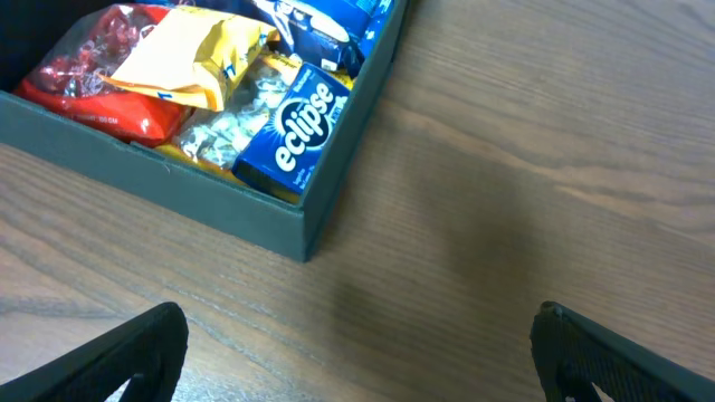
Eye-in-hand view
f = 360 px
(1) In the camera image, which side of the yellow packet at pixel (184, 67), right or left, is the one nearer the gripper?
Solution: Right
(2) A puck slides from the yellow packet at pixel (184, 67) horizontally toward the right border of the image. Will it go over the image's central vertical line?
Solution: Yes
